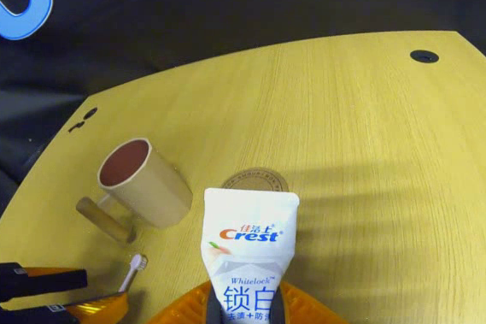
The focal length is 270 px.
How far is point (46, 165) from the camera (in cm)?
62.4
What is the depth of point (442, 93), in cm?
29.6
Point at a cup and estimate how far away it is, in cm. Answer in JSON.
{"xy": [140, 181], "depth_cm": 25.6}
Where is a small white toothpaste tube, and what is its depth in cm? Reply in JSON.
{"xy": [250, 217], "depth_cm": 13.0}
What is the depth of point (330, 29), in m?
0.477
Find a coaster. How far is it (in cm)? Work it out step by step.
Position in the image: (257, 179)
Endpoints: (229, 177), (285, 180)
Span in pixels = √((285 - 229)² + (180 - 177)²) = 56 px
Physical span ≈ 6.8 cm
Distance from the camera = focal length · physical span / span in pixels = 270 · 6.8 / 56 = 32.8 cm
